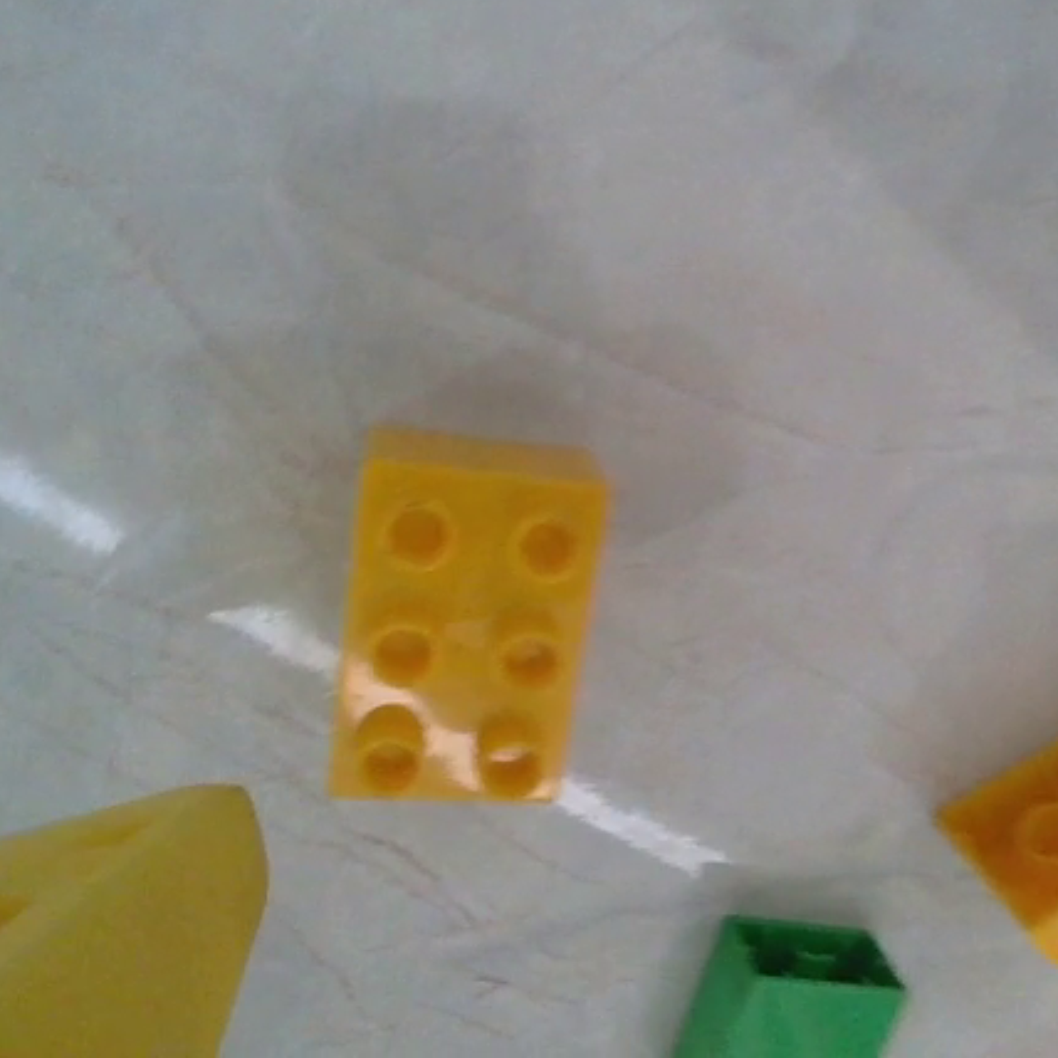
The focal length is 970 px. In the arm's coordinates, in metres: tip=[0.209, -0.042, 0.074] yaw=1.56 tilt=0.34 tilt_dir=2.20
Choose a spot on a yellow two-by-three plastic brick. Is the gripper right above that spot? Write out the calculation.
Yellow two-by-three plastic brick: at (458, 616)
Going straight down, the gripper lands at: (595, 653)
Error right in the image ≈ -0.018 m
Error up in the image ≈ 0.007 m
Image right, in the arm's axes = (cos(yaw), sin(yaw)) = (cos(1.56), sin(1.56)) = (0.011, 1.000)
Image up, in the arm's axes = (-sin(yaw), cos(yaw)) = (-1.000, 0.011)
Move = error right · image right + error up · image up = -0.018 · (0.011, 1.000) + 0.007 · (-1.000, 0.011) = (-0.007, -0.018) m
Goal = tip + move = (0.209, -0.042) + (-0.007, -0.018) = (0.202, -0.060) m
Distance to move = √((-0.007)² + (-0.018)²) = 0.019 m
Lined up (within 0.02 m)? 0.019 < 0.02, so yes
